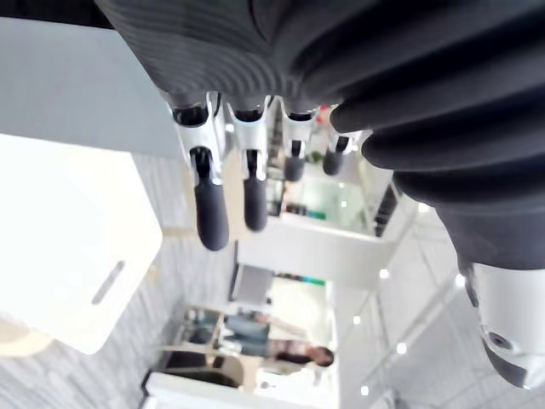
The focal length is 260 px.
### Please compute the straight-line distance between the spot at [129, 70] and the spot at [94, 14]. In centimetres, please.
Straight line: 1.7 centimetres.

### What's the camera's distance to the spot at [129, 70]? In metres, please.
Around 0.073 metres.

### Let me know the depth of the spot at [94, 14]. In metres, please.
0.070 metres.

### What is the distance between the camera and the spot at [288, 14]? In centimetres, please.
It's 3.9 centimetres away.

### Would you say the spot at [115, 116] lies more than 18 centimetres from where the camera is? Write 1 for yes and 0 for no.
0

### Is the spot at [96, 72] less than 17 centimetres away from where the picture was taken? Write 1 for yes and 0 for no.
1

